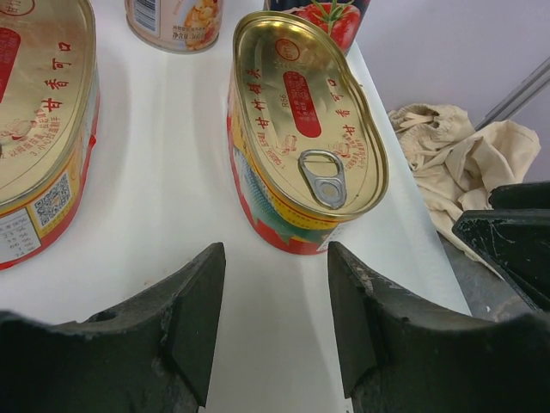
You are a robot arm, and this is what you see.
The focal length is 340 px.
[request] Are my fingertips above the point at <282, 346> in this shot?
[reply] Yes.
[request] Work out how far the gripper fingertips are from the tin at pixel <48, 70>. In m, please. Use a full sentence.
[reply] The gap from the gripper tips to the tin at pixel <48, 70> is around 0.122 m.
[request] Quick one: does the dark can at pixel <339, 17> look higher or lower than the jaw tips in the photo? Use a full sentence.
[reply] The dark can at pixel <339, 17> is higher in the photo.
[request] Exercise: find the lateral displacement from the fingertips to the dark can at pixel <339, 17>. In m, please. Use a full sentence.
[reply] The sideways correction needed to align the end effector with the dark can at pixel <339, 17> is 0.042 m to the right.
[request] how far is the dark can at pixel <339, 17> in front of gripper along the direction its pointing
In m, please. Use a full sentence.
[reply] In the pointing direction, the distance still to close between the jaws and the dark can at pixel <339, 17> is 0.152 m.
